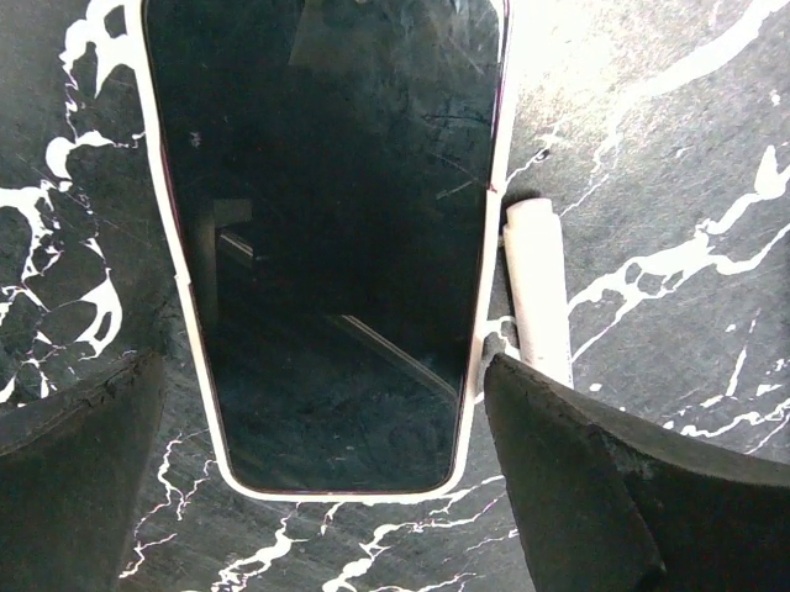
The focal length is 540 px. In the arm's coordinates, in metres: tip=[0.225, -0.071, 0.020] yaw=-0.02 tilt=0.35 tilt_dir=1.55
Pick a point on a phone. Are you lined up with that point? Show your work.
Phone: at (324, 104)
Where the gripper would land: (322, 364)
Offset right in the image: about 0.001 m
Offset up in the image: about 0.070 m
Image right, in the arm's axes = (cos(yaw), sin(yaw)) = (cos(-0.02), sin(-0.02)) = (1.000, -0.020)
Image up, in the arm's axes = (-sin(yaw), cos(yaw)) = (0.020, 1.000)
Move = offset right * image right + offset up * image up = 0.001 * (1.000, -0.020) + 0.070 * (0.020, 1.000) = (0.002, 0.070) m
Goal = tip + move = (0.225, -0.071) + (0.002, 0.070) = (0.227, -0.001) m
Length of the move = sqrt(0.002^2 + 0.070^2) = 0.070 m
Lined up (within 0.02 m)? 0.070 >= 0.02, so no
